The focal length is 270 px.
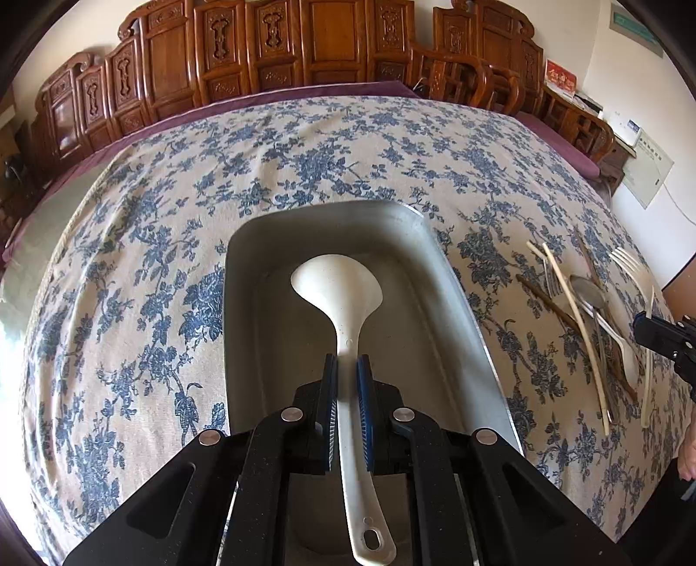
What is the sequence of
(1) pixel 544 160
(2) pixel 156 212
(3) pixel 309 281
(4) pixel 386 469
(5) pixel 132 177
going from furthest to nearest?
(1) pixel 544 160, (5) pixel 132 177, (2) pixel 156 212, (3) pixel 309 281, (4) pixel 386 469

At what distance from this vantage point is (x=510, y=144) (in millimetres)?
377

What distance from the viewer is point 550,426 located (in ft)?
0.453

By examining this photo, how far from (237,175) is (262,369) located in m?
0.234

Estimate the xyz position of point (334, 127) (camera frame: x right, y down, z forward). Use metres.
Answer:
(-0.020, -0.254, 0.345)

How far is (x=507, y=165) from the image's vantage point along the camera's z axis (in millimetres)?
325

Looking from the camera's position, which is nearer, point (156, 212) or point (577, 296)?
point (577, 296)

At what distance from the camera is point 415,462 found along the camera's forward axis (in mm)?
61

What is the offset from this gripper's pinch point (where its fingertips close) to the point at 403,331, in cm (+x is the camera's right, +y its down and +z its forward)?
(3.8, -1.1, 4.8)

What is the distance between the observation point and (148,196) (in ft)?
0.865

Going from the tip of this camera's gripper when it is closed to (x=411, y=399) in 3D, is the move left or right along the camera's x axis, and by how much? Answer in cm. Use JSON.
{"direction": "right", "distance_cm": 4.0}

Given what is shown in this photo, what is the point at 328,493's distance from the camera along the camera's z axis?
0.121 m

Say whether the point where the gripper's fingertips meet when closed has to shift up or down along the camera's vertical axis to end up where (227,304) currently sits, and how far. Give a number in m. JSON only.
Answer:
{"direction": "up", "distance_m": 0.031}

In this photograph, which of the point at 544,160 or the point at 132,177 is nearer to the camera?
the point at 132,177

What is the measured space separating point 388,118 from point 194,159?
1.041ft

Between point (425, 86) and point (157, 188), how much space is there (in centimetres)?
100.5

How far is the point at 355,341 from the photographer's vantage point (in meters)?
0.124

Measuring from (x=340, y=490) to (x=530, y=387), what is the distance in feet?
0.487

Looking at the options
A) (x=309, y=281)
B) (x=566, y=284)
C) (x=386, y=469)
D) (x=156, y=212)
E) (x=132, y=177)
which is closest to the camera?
(x=386, y=469)

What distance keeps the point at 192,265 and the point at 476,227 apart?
269 mm

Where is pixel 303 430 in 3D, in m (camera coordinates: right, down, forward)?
(-0.014, 0.043, 0.077)

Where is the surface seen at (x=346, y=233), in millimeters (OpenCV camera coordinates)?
(-1, -44, 186)

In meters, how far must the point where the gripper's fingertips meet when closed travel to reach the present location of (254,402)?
0.056

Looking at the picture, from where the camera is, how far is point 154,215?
24.1cm

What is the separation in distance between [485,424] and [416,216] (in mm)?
132

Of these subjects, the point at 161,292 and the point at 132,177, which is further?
the point at 132,177

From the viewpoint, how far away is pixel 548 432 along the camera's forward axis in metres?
0.136
